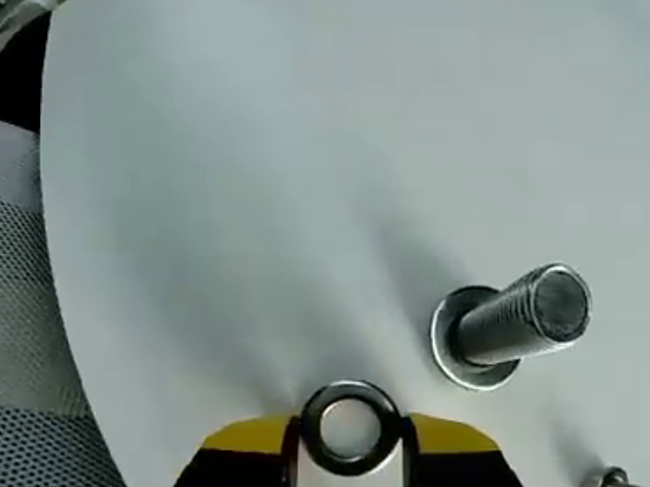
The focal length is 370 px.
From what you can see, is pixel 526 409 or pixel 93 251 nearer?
pixel 526 409

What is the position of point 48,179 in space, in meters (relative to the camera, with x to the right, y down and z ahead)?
(-0.164, -0.039, 0.173)

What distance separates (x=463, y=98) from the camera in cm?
17.5

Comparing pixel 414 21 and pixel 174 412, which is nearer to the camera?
pixel 174 412

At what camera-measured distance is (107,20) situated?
23.1cm

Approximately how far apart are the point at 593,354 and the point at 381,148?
135 mm

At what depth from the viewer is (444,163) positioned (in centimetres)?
16.1

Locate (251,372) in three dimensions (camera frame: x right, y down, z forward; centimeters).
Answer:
(-2.8, 4.8, 13.3)

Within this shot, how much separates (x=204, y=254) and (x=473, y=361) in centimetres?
11.3

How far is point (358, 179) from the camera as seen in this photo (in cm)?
16.0

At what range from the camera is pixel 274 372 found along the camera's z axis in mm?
132

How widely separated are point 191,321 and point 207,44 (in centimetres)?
16.9

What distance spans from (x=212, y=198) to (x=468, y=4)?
8.62 inches

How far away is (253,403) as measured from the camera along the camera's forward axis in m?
0.128

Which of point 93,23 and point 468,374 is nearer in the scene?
point 468,374

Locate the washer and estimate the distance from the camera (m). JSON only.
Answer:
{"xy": [349, 428], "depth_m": 0.121}

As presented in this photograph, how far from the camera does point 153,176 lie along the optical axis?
167 mm

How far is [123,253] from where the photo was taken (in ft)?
0.502
